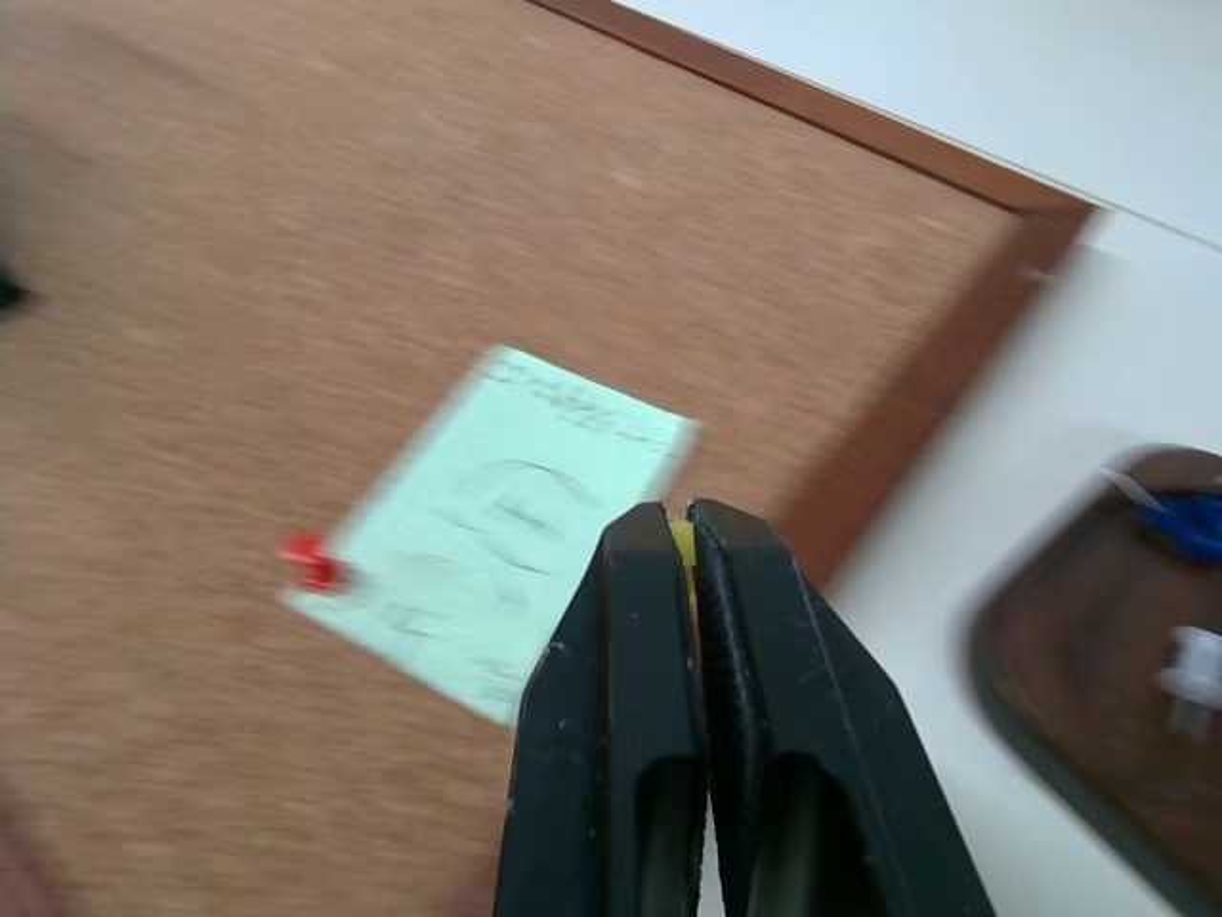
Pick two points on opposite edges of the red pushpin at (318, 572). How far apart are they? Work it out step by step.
Real size ≈ 1.2 cm
Opposite edges: (294, 538), (332, 591)
Size in pixels = √((332 - 294)² + (591 - 538)²) = 65 px
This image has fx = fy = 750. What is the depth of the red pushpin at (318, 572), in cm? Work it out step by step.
Depth = focal length × real size / size in pixels = 750 × 1.2 / 65 = 13.8 cm
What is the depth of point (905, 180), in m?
0.223
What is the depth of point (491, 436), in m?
0.165
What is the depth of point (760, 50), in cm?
27.0
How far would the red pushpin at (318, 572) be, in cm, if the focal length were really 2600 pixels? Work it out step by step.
Depth = focal length × real size / size in pixels = 2600 × 1.2 / 65 = 48.0 cm
